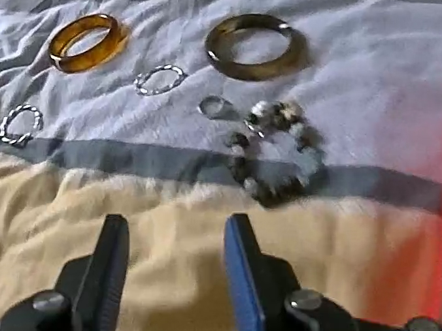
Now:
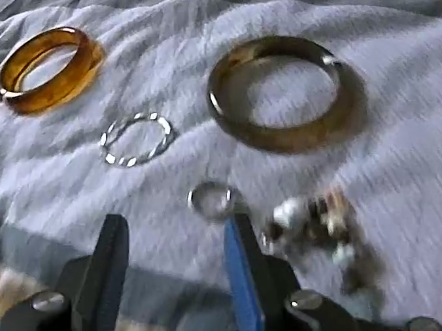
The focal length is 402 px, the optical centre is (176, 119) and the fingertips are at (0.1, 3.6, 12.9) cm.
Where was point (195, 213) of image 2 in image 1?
[202, 115]
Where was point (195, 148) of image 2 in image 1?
[199, 80]
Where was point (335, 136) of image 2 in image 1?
[289, 70]
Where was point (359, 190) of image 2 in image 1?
[305, 98]
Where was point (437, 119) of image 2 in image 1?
[357, 58]
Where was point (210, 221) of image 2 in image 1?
[212, 118]
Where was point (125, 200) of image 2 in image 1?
[156, 111]
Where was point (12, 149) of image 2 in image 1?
[66, 95]
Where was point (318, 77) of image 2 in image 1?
[277, 37]
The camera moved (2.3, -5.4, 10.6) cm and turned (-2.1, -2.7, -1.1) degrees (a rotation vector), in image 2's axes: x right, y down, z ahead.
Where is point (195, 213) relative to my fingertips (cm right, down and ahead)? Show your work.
In image 1: (202, 115)
Lens distortion: small
With the camera's turn undone = (202, 115) rotated by (2.1, 2.7, 1.1) degrees = (221, 101)
Disparity in y = 101 − 213 = -112 px
Pixels from centre = 101 − 119 = -18 px
Depth = (focal length × move down − pixels from centre × move ahead) / disparity = (402 × (-5.4) − (-18) × 10.6) / (-112) = (-2170.8 − (-190.8)) / (-112) = -1980 / (-112) = 17.7 cm
Right of the camera = (x − centre x) × depth / focal length = (195 − 176) × 17.7 / 402 = 0.8 cm
Down from the camera = (y − centre y) × depth / focal length = (213 − 119) × 17.7 / 402 = 4.1 cm
From the fingertips = (right, down, depth) − fingertips = (0.8, 4.1, 17.7) − (0.1, 3.6, 12.9) = (0.7, 0.5, 4.8) cm
Between the fingers? no
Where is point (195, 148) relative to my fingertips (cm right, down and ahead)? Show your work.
In image 1: (199, 80)
Lens distortion: small
With the camera's turn undone = (199, 80) rotated by (2.1, 2.7, 1.1) degrees = (219, 66)
Disparity in y = 66 − 148 = -82 px
Pixels from centre = 66 − 119 = -53 px
Depth = (focal length × move down − pixels from centre × move ahead) / disparity = (402 × (-5.4) − (-53) × 10.6) / (-82) = (-2170.8 − (-561.8)) / (-82) = -1609 / (-82) = 19.6 cm
Right of the camera = (x − centre x) × depth / focal length = (195 − 176) × 19.6 / 402 = 0.9 cm
Down from the camera = (y − centre y) × depth / focal length = (148 − 119) × 19.6 / 402 = 1.4 cm
From the fingertips = (right, down, depth) − fingertips = (0.9, 1.4, 19.6) − (0.1, 3.6, 12.9) = (0.8, -2.2, 6.7) cm
Between the fingers? no
